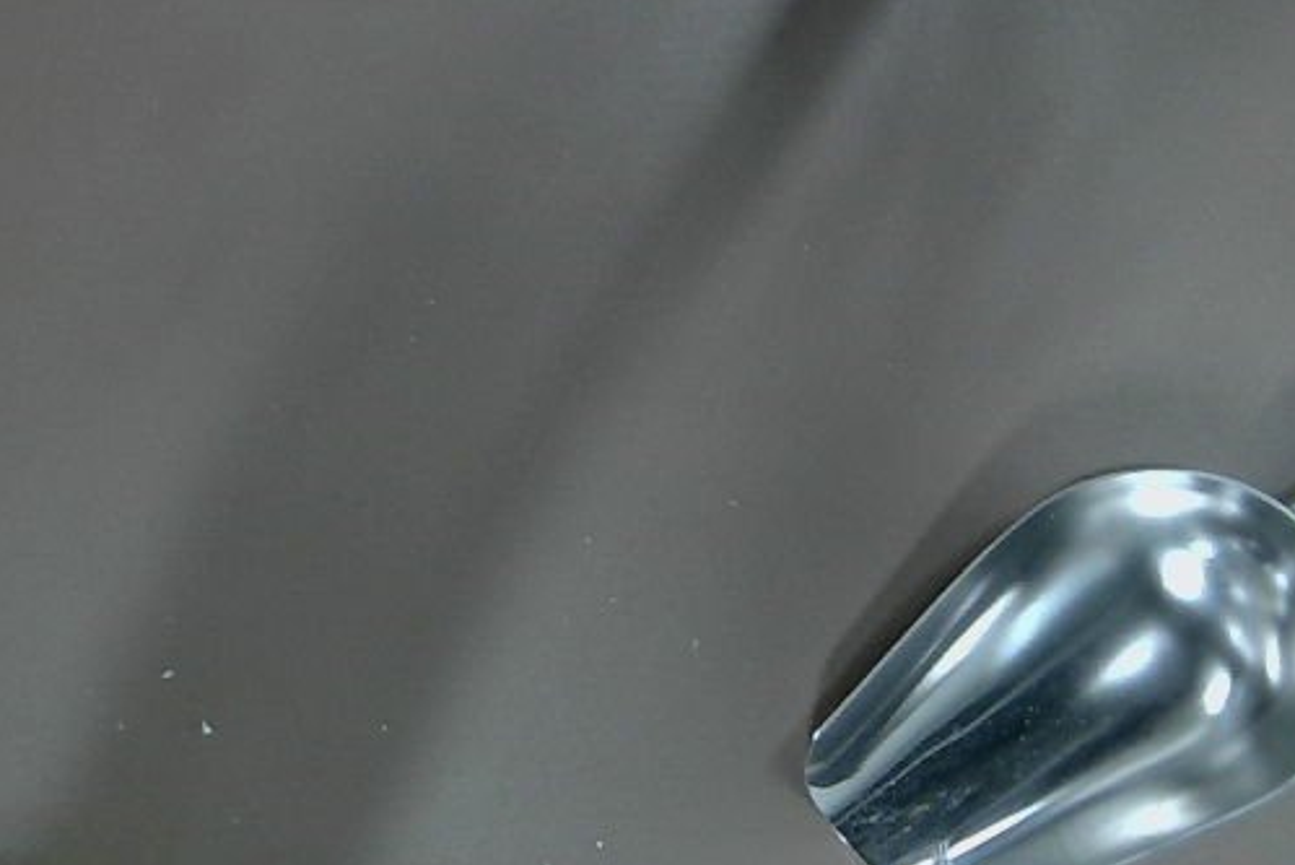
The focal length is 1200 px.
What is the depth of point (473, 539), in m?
0.347
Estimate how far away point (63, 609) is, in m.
0.346
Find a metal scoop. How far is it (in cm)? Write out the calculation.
Pixel: (1137, 666)
Edge pixels: (1056, 495), (1207, 826)
Size in the image = sqrt((1207 - 1056)^2 + (826 - 495)^2) = 364 px
Real size ≈ 9.9 cm
Depth = focal length * real size / size in the image = 1200 * 9.9 / 364 = 32.6 cm
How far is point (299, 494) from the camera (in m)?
0.347
